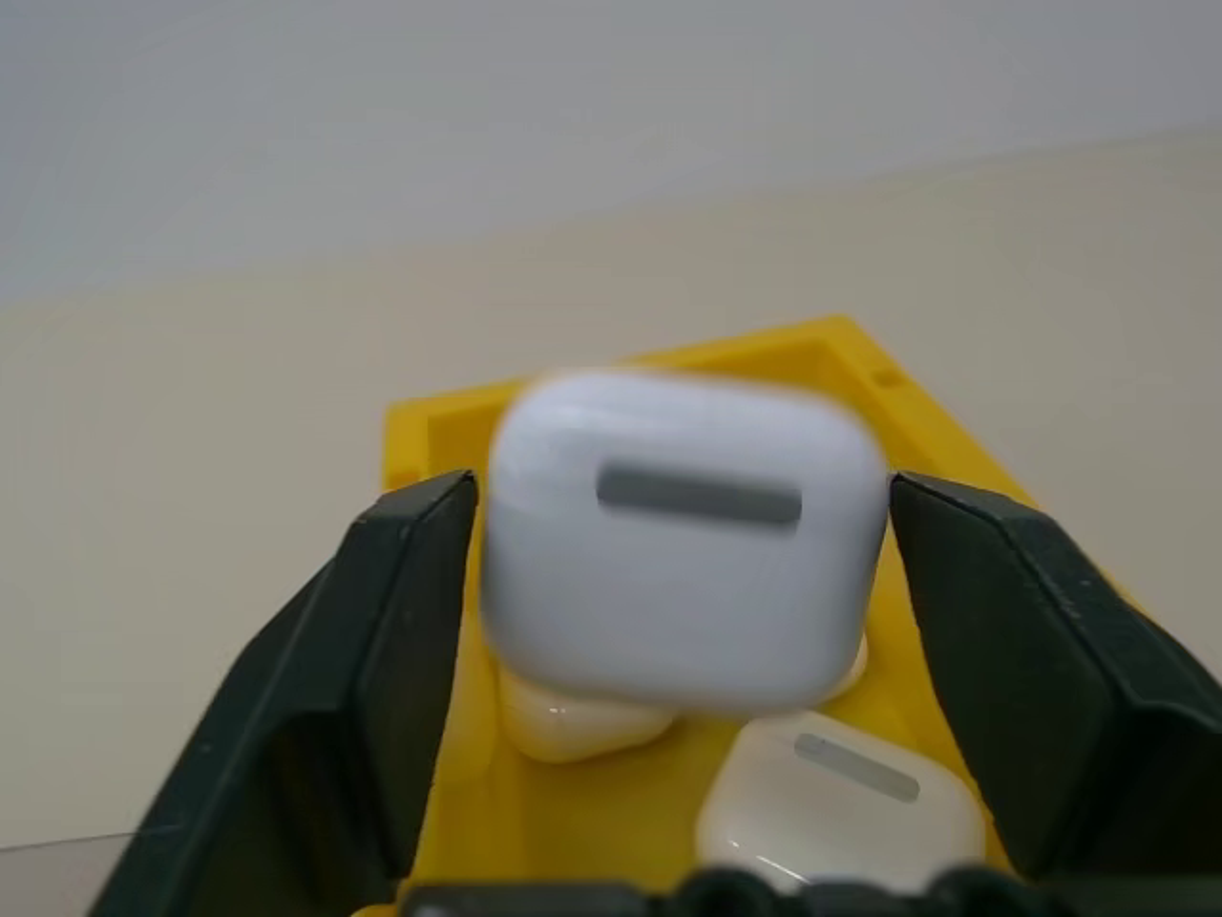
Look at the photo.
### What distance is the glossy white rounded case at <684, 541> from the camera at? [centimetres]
8.9

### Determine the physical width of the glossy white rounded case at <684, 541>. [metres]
0.047

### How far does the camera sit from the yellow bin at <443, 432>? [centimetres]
17.5

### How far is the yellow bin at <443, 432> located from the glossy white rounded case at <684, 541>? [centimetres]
10.0

